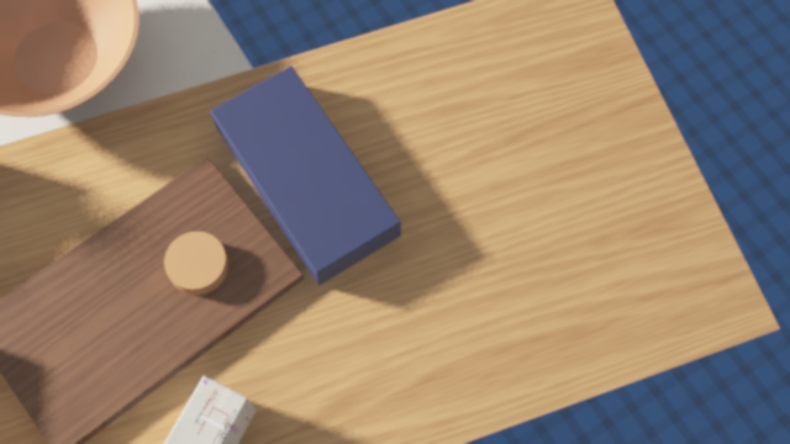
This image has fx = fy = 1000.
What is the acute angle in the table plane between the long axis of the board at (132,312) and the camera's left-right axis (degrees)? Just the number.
39
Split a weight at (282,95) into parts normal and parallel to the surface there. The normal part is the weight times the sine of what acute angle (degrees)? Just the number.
90
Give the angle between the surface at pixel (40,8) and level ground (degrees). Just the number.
43
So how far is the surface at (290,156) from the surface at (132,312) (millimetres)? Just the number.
149
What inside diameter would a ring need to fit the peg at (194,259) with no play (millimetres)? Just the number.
40
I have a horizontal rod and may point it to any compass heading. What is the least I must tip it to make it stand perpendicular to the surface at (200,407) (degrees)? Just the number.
90
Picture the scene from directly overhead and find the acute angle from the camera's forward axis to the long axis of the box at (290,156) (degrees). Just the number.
33
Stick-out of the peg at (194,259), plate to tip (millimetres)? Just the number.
13
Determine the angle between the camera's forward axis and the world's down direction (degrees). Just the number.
21
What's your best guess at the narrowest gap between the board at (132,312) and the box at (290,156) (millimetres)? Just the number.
6
